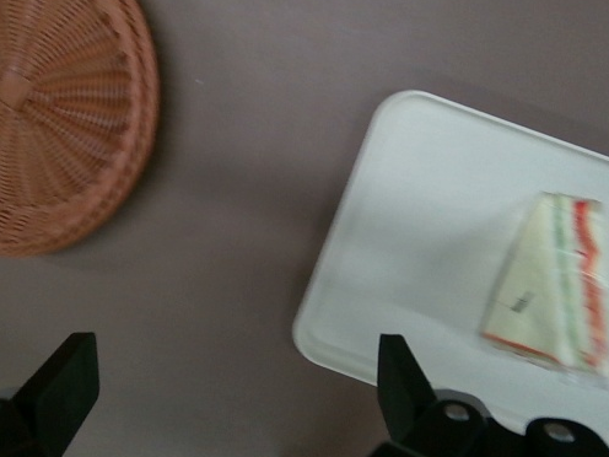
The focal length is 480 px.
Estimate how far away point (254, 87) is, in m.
0.417
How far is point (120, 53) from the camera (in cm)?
41.4
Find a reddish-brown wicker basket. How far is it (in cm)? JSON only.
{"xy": [4, 71], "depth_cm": 43.1}
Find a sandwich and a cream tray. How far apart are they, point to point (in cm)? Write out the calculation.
Sandwich: pixel (555, 281), depth ~ 41.4 cm
Cream tray: pixel (421, 193), depth ~ 41.4 cm
Difference across the image ~ 14.1 cm
Depth difference = 41.4 - 41.4 = 0.0 cm
Distance = sqrt(difference across the image**2 + depth difference**2) = sqrt(14.1**2 + 0.0**2) = 14.1 cm
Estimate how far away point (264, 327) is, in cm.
45.7
